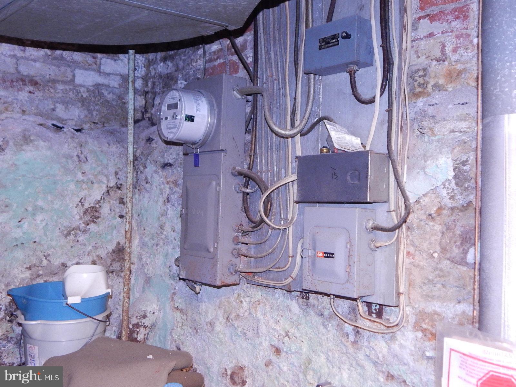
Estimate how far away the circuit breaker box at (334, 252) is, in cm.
150.0
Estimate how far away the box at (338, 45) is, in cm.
153.0
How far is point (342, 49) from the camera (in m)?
1.49
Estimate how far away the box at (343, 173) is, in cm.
152.5
